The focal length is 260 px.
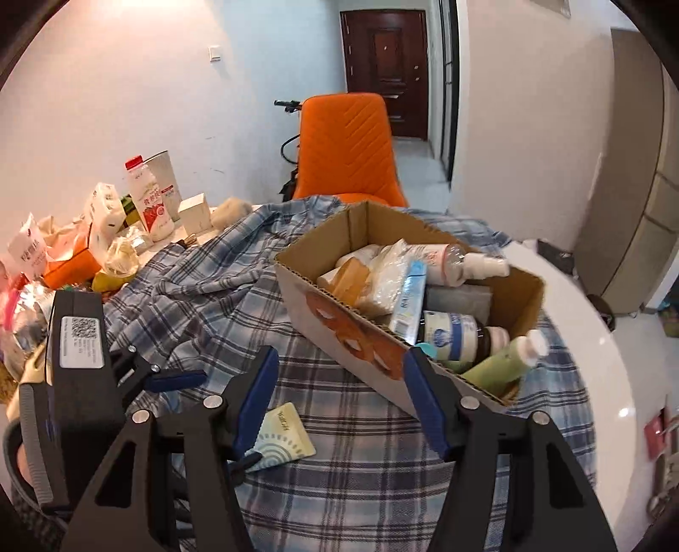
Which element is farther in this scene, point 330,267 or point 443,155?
point 443,155

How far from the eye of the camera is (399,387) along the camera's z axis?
0.593ft

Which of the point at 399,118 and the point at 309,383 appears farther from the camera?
the point at 399,118

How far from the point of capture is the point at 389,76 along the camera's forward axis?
9.160ft

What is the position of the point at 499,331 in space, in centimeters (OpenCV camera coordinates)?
(13.7, 4.1, 18.9)

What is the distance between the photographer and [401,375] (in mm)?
168

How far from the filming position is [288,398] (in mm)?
220

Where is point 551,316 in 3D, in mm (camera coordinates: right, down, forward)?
(277, 42, 253)

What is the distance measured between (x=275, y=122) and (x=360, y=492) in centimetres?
194.1

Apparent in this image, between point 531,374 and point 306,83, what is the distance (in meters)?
2.566

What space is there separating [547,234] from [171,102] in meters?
2.195

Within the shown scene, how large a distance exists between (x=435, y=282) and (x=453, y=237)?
0.046m

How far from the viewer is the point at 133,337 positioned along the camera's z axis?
24.8 cm

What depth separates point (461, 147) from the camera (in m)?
1.244

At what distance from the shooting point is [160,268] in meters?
0.354

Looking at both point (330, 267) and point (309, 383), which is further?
point (330, 267)

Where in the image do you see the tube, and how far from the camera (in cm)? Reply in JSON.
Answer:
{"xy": [282, 437], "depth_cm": 18.5}

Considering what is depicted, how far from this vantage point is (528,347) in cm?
11.1
